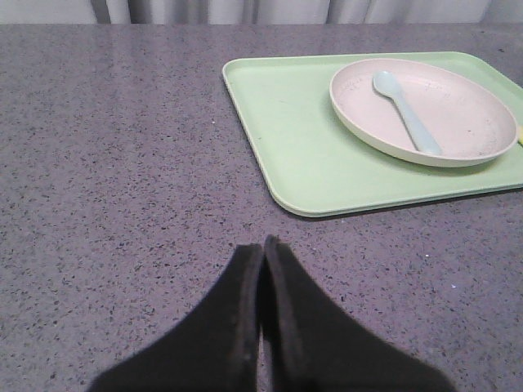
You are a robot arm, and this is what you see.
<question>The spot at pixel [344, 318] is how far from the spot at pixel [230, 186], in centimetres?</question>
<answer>Straight line: 27.5 centimetres.</answer>
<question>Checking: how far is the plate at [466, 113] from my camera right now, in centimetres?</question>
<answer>The camera is 46.5 centimetres from the plate at [466, 113].</answer>
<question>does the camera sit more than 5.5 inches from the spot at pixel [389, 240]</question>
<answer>yes</answer>
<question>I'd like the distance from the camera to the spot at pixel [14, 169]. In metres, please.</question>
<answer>Roughly 0.340 metres from the viewpoint.</answer>
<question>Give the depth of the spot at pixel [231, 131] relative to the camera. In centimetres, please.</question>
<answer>About 40.9 centimetres from the camera.</answer>
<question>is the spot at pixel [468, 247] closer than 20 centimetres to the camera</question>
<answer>no</answer>
